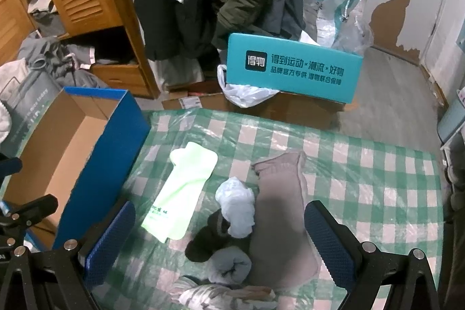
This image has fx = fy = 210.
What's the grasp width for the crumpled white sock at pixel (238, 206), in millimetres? ~48mm
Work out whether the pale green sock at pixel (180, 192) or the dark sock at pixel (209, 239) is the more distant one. the pale green sock
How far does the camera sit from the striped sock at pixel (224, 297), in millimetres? ~183mm
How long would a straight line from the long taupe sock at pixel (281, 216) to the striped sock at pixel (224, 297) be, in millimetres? ~127mm
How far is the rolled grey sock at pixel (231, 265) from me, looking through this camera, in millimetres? ~231mm
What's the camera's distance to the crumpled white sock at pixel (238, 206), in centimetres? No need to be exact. ~26cm
